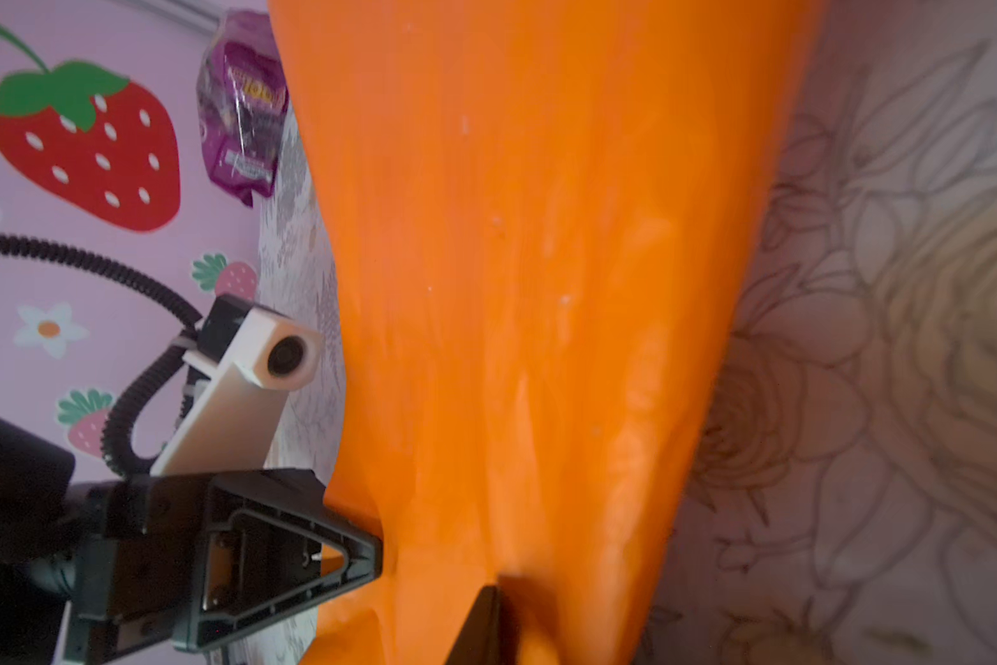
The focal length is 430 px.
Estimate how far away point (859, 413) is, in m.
0.061
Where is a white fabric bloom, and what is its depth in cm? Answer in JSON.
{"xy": [50, 328], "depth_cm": 53.0}
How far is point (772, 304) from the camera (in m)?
0.070
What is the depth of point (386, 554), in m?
0.169
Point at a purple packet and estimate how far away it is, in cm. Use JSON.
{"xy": [241, 81], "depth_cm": 43.7}
